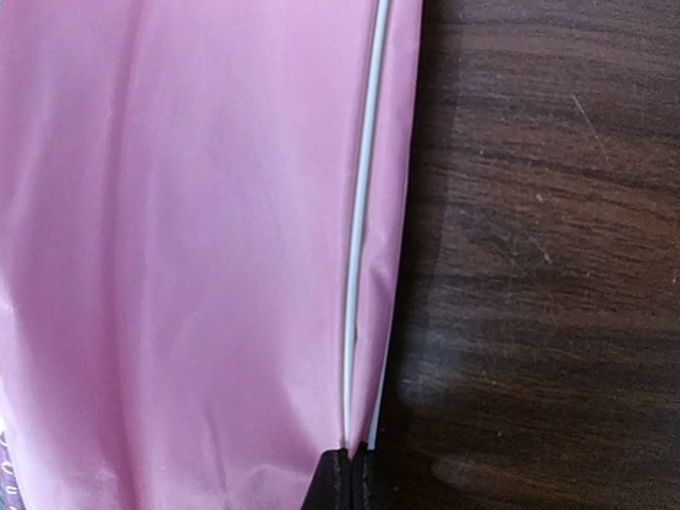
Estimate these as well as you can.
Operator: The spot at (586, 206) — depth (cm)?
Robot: Estimated at 7.7 centimeters.
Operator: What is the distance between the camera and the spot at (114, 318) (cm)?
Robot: I'd estimate 12.9 centimeters.
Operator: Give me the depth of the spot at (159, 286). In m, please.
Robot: Its depth is about 0.120 meters.
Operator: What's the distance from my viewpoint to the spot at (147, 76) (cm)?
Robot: Depth: 12.6 centimeters.
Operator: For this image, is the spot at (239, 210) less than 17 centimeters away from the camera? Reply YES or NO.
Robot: YES
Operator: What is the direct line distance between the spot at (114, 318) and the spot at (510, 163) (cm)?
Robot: Best guess: 13.1 centimeters.
